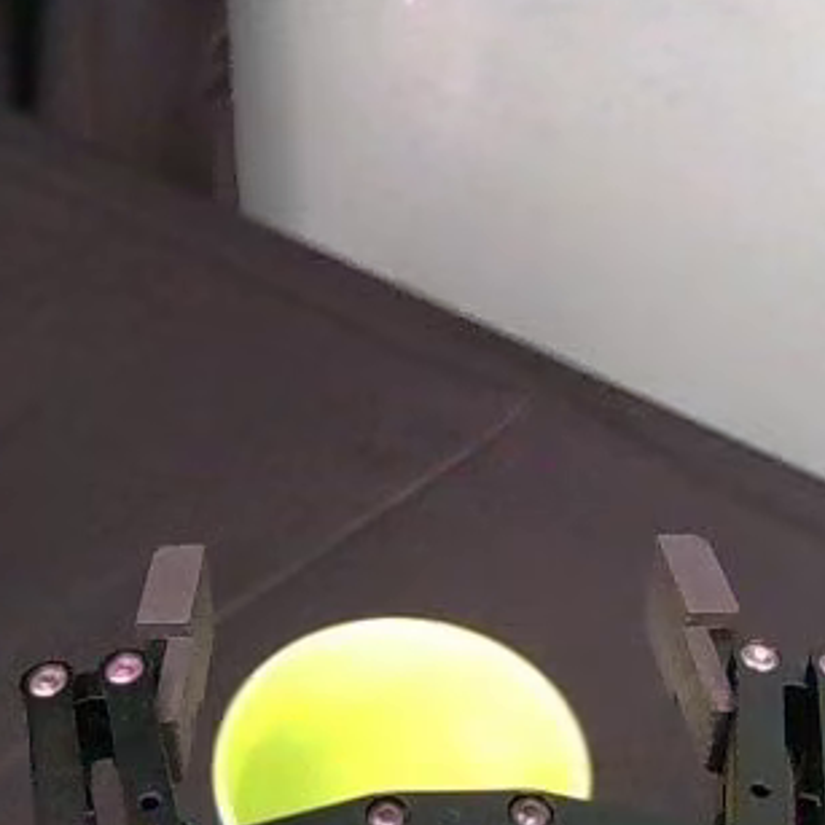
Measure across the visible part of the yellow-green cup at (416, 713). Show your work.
Actual size ≈ 6.4 cm
Edges: (215, 732), (566, 699)
Apparent size = sqrt((566 - 215)^2 + (732 - 699)^2) = 353 px
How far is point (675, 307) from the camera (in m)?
0.75
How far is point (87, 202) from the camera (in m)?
0.65
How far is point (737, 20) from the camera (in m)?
0.65
